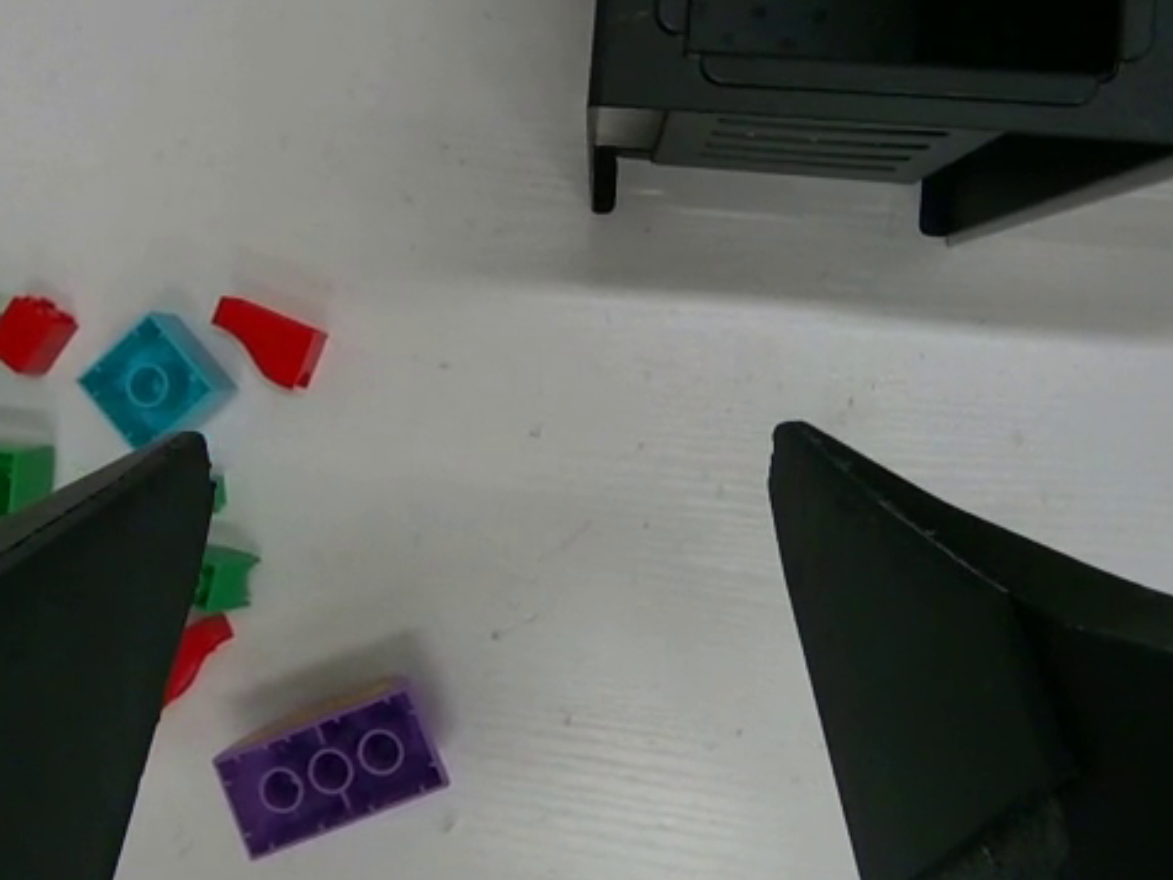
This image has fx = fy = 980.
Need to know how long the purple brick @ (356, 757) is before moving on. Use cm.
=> 6 cm
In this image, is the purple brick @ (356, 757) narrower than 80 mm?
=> Yes
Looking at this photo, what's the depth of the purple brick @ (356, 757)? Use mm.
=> 284 mm
